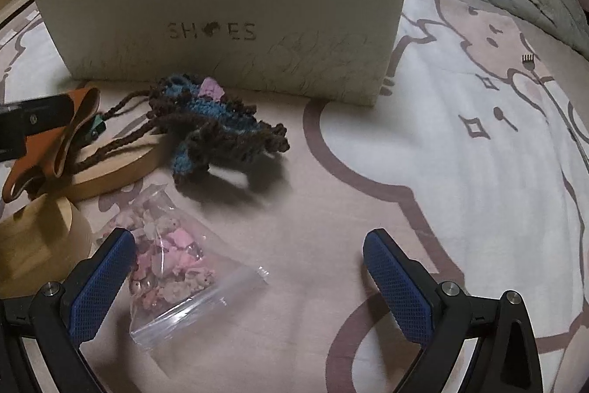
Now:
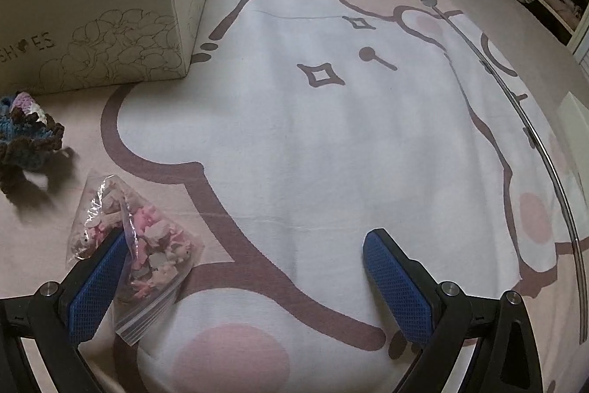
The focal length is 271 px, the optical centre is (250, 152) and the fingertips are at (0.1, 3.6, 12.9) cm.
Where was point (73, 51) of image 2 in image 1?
[275, 52]
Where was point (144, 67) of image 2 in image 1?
[343, 88]
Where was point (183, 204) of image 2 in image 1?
[399, 220]
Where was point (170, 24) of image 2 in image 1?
[385, 57]
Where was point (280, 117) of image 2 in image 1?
[460, 158]
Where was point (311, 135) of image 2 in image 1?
[478, 177]
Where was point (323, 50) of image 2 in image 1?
[471, 105]
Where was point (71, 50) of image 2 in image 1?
[274, 50]
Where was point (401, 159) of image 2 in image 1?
[527, 204]
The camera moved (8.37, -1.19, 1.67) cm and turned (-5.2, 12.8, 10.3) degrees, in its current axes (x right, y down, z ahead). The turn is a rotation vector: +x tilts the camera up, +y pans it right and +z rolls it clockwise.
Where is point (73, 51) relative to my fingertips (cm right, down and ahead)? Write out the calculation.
In image 1: (275, 52)
Lens distortion: too large to triangulate
Estimated depth ≈ 14.2 cm
Right of the camera ≈ -11.8 cm
Down from the camera ≈ -6.7 cm
From the fingertips = (right, down, depth) − fingertips = (-11.8, -6.7, 14.2) − (0.1, 3.6, 12.9) = (-11.9, -10.3, 1.3) cm
Is that point where the fingertips would close? no
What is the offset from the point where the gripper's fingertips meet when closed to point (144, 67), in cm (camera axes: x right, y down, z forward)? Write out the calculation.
In image 1: (343, 88)
Lens distortion: too large to triangulate
Estimated depth ≈ 16.2 cm
Right of the camera ≈ -7.0 cm
Down from the camera ≈ -5.6 cm
From the fingertips = (right, down, depth) − fingertips = (-7.0, -5.6, 16.2) − (0.1, 3.6, 12.9) = (-7.1, -9.2, 3.3) cm
Is that point where the fingertips would close? no
